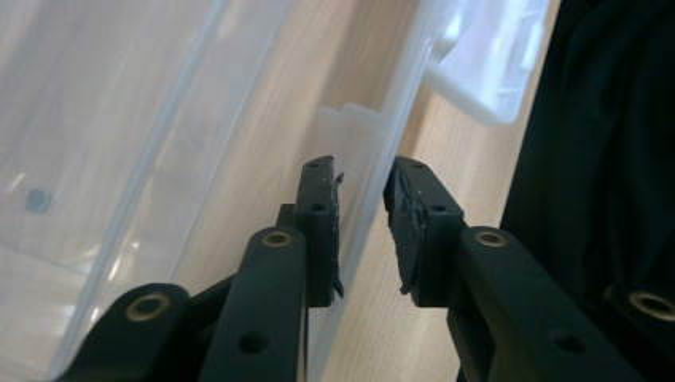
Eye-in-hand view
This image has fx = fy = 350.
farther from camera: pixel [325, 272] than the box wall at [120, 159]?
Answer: no
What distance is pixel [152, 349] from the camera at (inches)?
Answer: Somewhere near 1.9 in.
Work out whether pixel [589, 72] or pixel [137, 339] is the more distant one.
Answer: Pixel [589, 72] is further.
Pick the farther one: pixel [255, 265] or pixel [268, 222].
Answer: Pixel [268, 222] is further away.
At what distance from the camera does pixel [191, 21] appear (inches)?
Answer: Around 7.8 in.
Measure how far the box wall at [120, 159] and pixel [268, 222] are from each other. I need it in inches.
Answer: Looks like 3.4 in.
